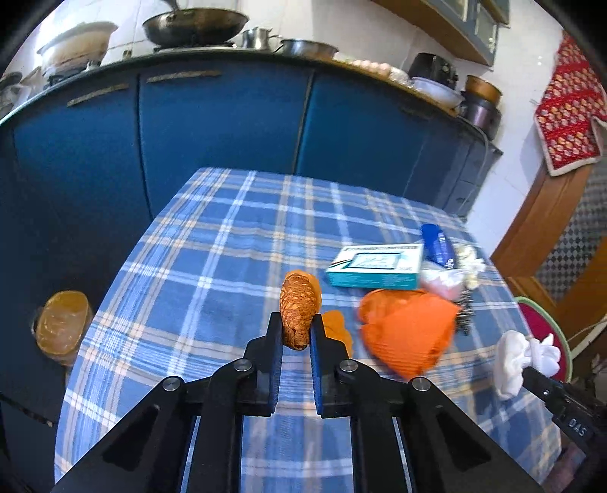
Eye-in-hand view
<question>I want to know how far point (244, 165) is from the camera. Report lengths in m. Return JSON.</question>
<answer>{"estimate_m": 0.525}</answer>
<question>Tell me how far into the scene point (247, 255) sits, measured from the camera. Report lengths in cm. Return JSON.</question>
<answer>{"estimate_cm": 24.9}</answer>
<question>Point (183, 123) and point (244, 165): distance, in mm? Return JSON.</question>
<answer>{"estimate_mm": 186}</answer>
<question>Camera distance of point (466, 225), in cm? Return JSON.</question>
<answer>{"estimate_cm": 123.4}</answer>
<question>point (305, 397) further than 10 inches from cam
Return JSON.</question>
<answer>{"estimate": false}</answer>
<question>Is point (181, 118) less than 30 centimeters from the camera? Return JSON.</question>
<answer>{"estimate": false}</answer>
